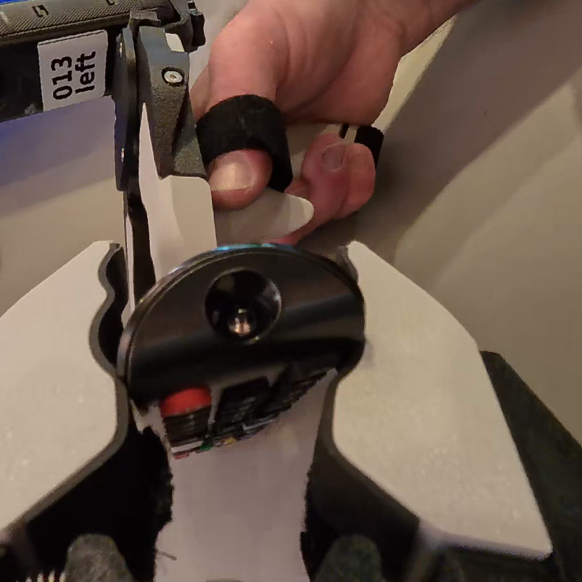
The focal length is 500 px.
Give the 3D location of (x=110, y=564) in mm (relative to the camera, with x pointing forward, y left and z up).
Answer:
(55, 21, -32)

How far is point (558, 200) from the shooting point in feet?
0.77

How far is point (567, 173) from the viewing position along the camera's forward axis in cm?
23.8

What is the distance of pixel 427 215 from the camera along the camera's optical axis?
0.25 m

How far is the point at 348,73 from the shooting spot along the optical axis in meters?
0.22

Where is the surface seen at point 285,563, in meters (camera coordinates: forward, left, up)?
(0.211, 0.004, -0.114)

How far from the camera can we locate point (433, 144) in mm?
266

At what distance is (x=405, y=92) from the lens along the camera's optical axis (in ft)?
0.93

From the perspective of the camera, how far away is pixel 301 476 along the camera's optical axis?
0.22 m

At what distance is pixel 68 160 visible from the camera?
0.37 metres

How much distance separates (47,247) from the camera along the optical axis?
33.6 centimetres
